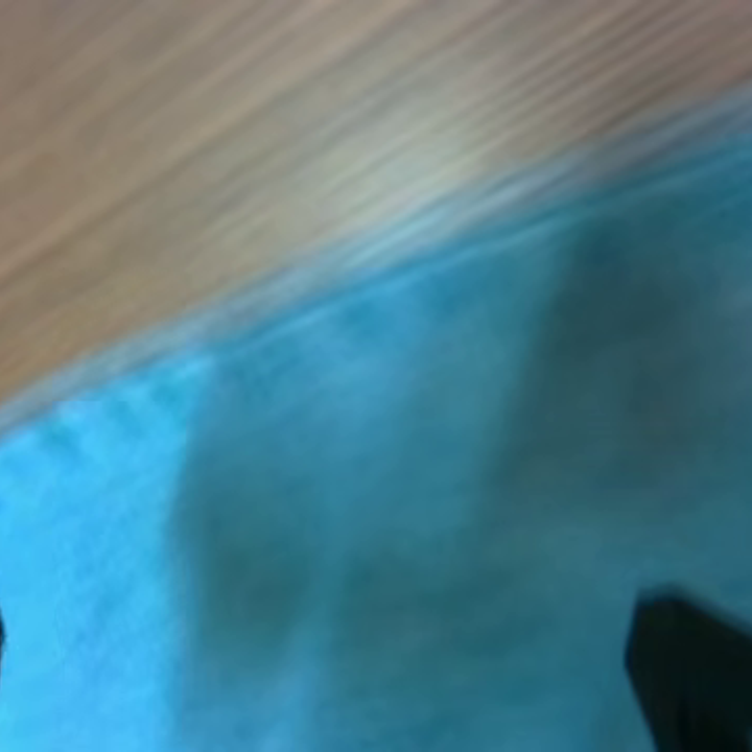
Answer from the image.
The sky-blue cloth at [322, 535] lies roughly 0.043 metres from the fingertips.
